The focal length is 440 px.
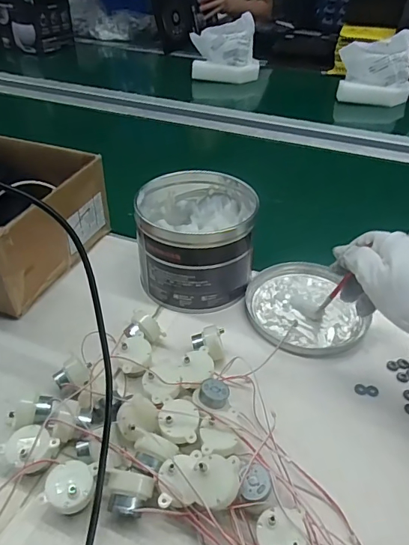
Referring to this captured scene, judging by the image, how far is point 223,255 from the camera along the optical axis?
0.450 metres

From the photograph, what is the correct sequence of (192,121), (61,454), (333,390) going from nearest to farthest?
(61,454) → (333,390) → (192,121)

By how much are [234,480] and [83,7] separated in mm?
1605

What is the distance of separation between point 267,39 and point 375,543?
129.2cm

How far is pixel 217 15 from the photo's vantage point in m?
1.398

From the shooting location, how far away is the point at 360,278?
0.348 metres

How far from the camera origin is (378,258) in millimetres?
345

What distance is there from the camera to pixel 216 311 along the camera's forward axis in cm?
46.6

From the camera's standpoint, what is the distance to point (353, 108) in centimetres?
100.2

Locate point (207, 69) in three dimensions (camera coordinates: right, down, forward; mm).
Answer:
(7, -506, 1095)

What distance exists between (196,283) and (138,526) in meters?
0.219

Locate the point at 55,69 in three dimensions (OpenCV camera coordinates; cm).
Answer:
(-45.8, -62.4, 135.1)

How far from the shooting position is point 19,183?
53.2 centimetres

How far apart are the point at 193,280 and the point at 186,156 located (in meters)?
1.364

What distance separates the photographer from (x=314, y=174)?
166.2 cm

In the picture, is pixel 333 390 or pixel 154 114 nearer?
pixel 333 390

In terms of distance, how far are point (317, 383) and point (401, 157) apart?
545 mm

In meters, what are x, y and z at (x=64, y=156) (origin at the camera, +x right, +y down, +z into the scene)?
(-0.172, -0.141, 0.535)

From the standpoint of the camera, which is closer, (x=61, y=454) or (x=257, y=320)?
(x=61, y=454)

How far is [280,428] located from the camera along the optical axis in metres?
0.364

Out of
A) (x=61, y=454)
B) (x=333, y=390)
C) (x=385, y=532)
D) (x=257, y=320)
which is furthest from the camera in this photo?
(x=257, y=320)

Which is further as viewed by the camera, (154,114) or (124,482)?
(154,114)

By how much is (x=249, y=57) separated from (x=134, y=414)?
1.002m
